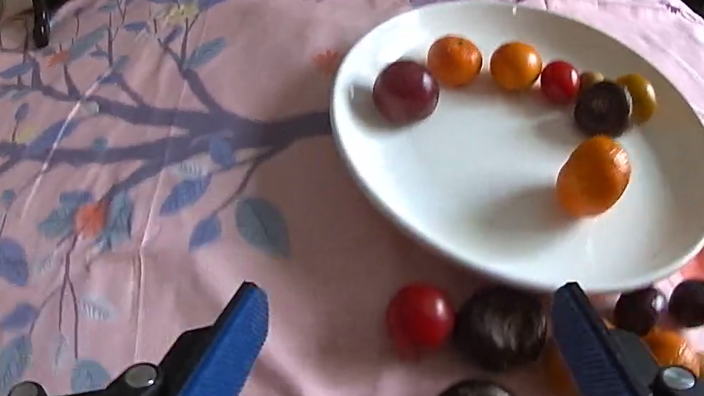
Does the red tomato @ (419,318) span more than 0.05 metres in width?
[A] No
[B] Yes
A

For reaching the red tomato @ (419,318), does the large orange @ (593,176) go up or down in the picture?
[A] down
[B] up
A

In terms of the image's left and right, which way does the white plate @ (481,231) go to reach the large orange @ (593,176)?
[A] right
[B] left
A

If the robot picked up the red tomato @ (419,318), which horizontal direction would it need to carry it to reach the large orange @ (593,176)?
[A] right
[B] left
A

The white plate @ (481,231) remains still. In the picture, must the red tomato @ (419,318) travel down or up to get to it?
[A] down
[B] up
B

